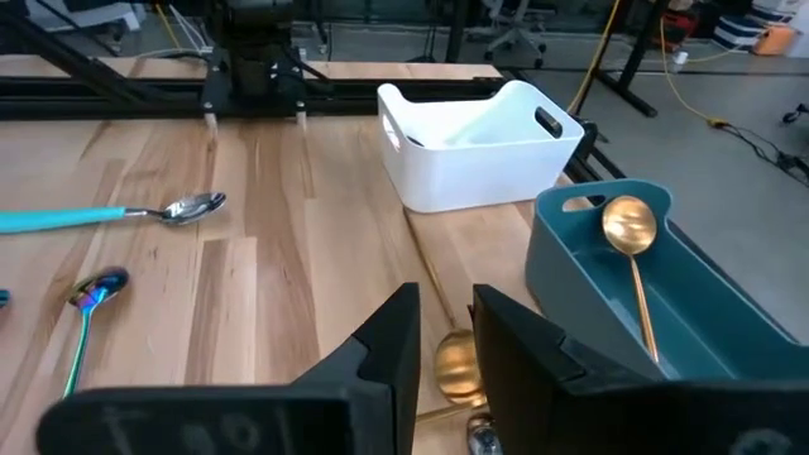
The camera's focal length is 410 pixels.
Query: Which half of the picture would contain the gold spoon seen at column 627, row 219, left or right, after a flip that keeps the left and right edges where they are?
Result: Right
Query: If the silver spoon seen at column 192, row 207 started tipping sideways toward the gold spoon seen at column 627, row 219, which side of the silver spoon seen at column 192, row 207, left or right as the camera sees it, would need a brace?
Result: Right
